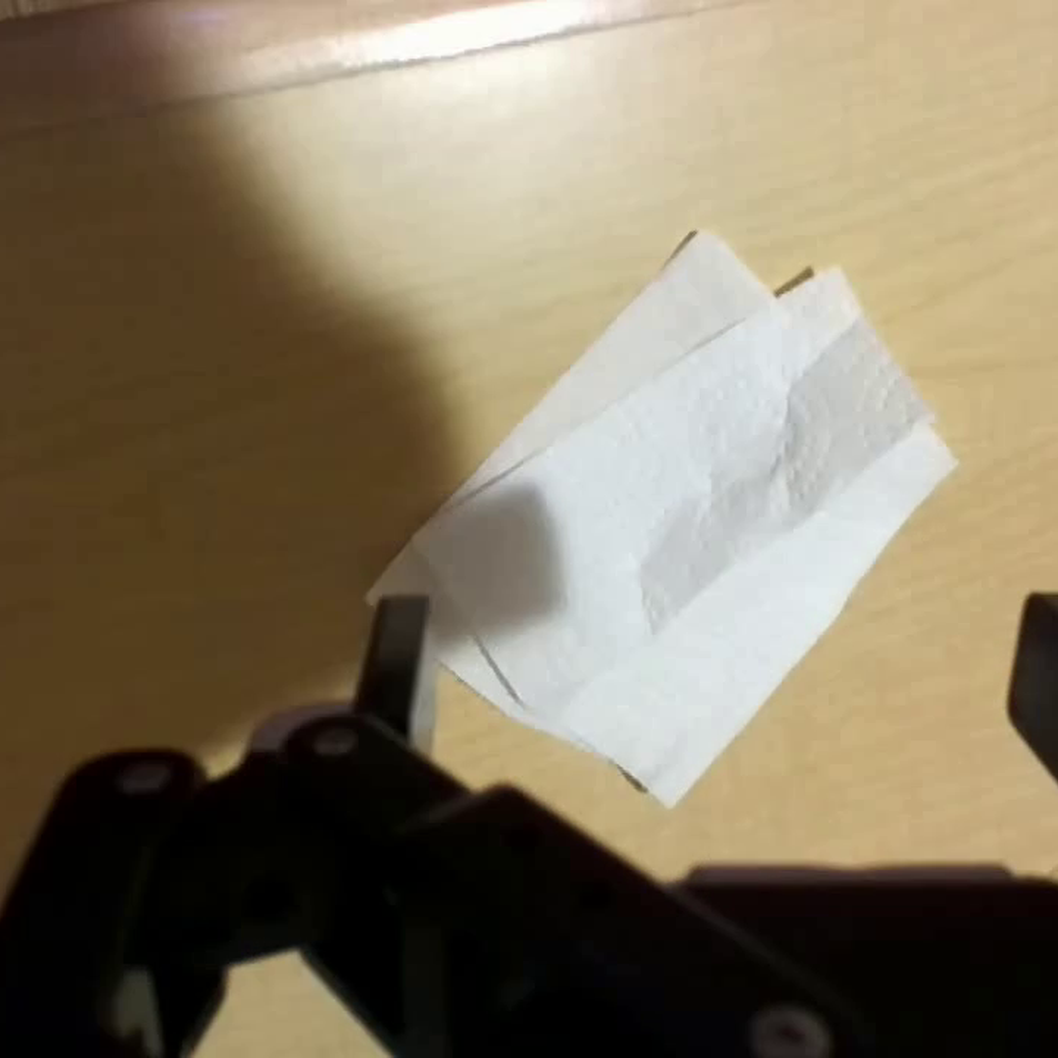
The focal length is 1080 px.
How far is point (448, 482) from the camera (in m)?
0.320
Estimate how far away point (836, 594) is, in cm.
36.6
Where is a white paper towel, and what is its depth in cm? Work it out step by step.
Position in the image: (644, 556)
Opposite edges: (507, 714), (858, 308)
Apparent size = √((858 - 507)² + (714 - 308)²) = 537 px
Actual size ≈ 16.8 cm
Distance from the camera = focal length · actual size / apparent size = 1080 · 16.8 / 537 = 33.8 cm
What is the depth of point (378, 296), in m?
0.296
